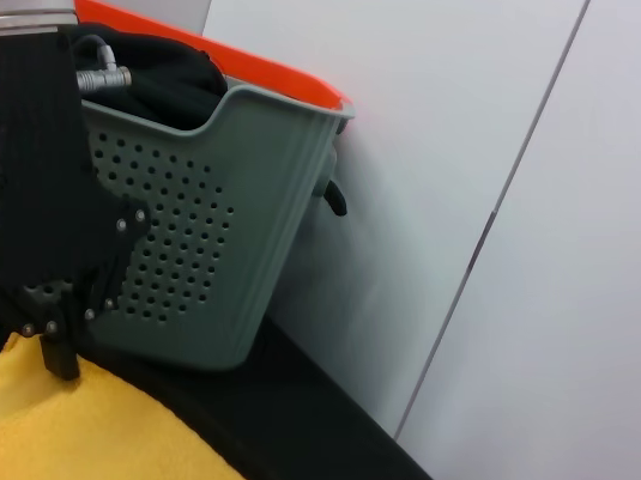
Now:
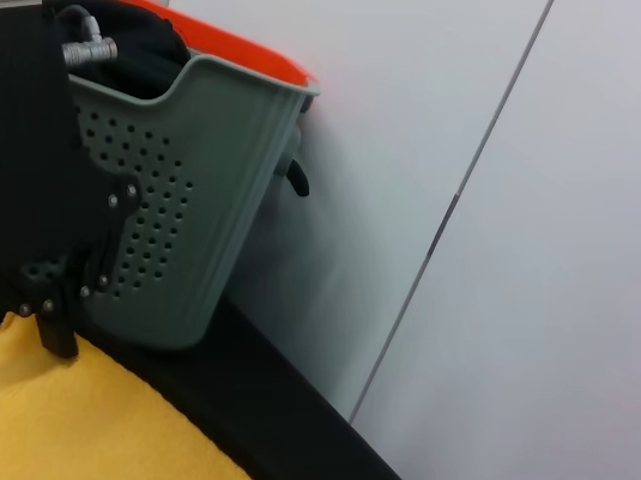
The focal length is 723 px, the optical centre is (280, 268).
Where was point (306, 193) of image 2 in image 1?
[343, 212]
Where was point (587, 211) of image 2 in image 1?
[627, 223]
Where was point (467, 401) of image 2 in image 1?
[512, 416]
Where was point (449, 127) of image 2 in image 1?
[485, 143]
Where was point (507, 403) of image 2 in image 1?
[553, 418]
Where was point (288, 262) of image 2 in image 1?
[327, 280]
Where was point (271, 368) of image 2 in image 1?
[314, 386]
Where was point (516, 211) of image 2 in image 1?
[556, 225]
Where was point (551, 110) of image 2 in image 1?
[587, 124]
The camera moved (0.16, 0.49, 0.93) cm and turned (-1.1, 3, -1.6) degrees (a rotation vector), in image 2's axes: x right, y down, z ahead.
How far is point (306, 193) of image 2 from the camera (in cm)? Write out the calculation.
Match in image 1: (343, 212)
Lens distortion: small
Without the rotation = (343, 212) rotated by (1.1, -3, 1.6) degrees = (307, 199)
Shift in y = 199 - 193 = 6 px, too small to triangulate
Depth by eye ≈ 54.7 cm
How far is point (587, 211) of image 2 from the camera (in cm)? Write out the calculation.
Match in image 1: (627, 223)
Lens distortion: small
Without the rotation = (627, 223) rotated by (1.1, -3, 1.6) degrees = (583, 219)
Shift in y = 219 - 211 = 8 px, too small to triangulate
Depth by eye ≈ 43.4 cm
